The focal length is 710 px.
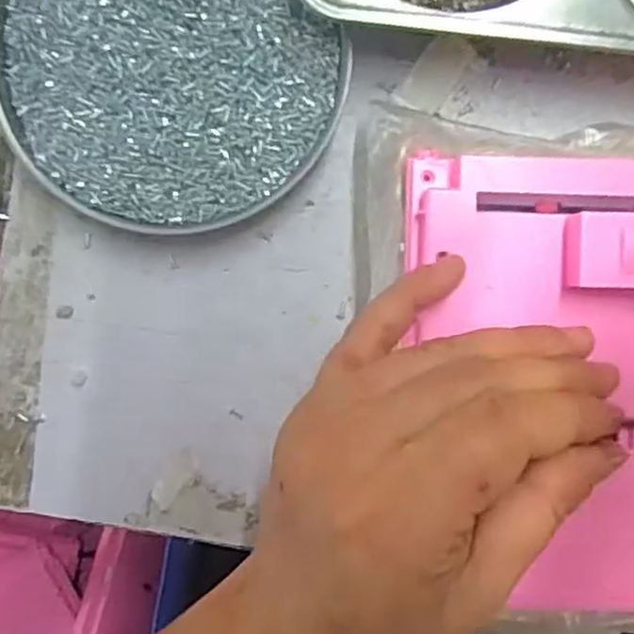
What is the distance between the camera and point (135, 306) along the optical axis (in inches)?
11.84

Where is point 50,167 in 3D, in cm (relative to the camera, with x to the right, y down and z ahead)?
(-10.1, -5.7, 27.5)

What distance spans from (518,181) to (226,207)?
112 mm

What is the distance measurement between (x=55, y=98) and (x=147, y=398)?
12.4cm

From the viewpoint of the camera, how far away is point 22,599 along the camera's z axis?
68.7cm

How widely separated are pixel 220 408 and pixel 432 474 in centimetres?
14.8

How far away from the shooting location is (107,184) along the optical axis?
27.6 cm

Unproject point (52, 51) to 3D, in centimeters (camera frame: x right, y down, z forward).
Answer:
(-10.1, -10.2, 27.6)

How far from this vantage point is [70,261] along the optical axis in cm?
30.1

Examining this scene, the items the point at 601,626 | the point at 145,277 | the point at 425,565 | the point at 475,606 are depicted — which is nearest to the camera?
the point at 425,565

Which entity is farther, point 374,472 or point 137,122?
point 137,122

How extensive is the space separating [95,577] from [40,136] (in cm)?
54.2

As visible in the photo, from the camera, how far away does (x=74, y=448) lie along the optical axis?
30.5cm

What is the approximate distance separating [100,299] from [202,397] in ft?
0.194

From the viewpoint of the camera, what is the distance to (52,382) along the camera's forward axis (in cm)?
30.5

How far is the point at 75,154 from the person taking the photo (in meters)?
0.275

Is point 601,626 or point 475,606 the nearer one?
point 475,606

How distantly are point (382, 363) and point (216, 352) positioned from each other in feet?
0.360

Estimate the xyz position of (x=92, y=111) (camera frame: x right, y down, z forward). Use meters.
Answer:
(-0.086, -0.079, 0.276)

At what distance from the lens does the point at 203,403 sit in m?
0.300

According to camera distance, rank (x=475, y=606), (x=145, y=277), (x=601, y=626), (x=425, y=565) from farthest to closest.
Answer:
(x=145, y=277) > (x=601, y=626) > (x=475, y=606) > (x=425, y=565)

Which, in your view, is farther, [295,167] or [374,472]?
[295,167]

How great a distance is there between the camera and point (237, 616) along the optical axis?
0.690 feet
